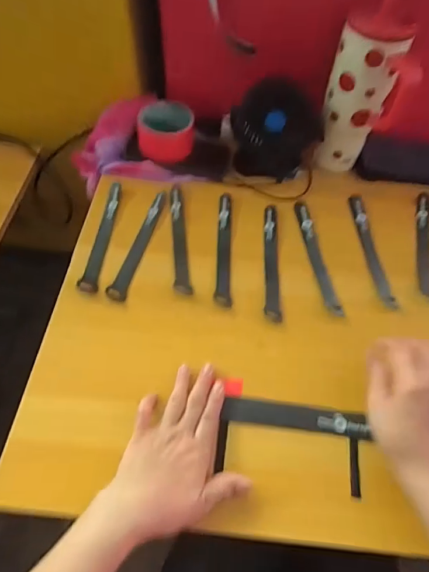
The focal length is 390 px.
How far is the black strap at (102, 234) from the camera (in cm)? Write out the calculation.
Edges: (114, 183), (85, 293)
Real size ≈ 16.0 cm
Size in pixels = √((114 - 85)² + (293 - 183)²) = 114 px
Depth = focal length × real size / size in pixels = 390 × 16.0 / 114 = 54.7 cm
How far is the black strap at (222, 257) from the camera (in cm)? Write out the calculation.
Edges: (223, 194), (222, 306)
Real size ≈ 15.7 cm
Size in pixels = √((223 - 222)² + (306 - 194)²) = 112 px
Depth = focal length × real size / size in pixels = 390 × 15.7 / 112 = 54.7 cm
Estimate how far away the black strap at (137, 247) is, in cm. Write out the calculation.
Edges: (159, 192), (114, 302)
Real size ≈ 16.5 cm
Size in pixels = √((159 - 114)² + (302 - 192)²) = 119 px
Depth = focal length × real size / size in pixels = 390 × 16.5 / 119 = 54.1 cm
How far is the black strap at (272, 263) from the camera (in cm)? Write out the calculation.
Edges: (267, 206), (273, 322)
Real size ≈ 15.9 cm
Size in pixels = √((273 - 267)² + (322 - 206)²) = 116 px
Depth = focal length × real size / size in pixels = 390 × 15.9 / 116 = 53.5 cm
